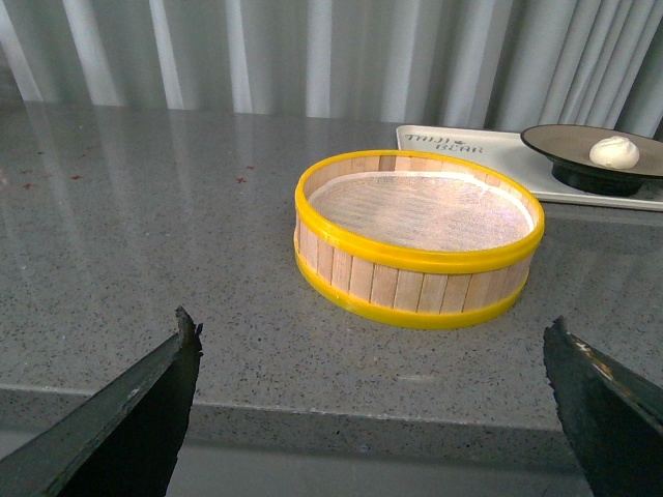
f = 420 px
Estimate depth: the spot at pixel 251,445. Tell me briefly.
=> 10.5 in.
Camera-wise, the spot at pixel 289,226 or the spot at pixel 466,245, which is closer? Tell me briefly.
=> the spot at pixel 466,245
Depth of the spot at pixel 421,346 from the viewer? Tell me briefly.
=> 11.8 in or so.
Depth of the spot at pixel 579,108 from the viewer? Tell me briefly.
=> Around 30.4 in.
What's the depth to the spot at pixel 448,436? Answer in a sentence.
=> It's roughly 9.9 in from the lens.
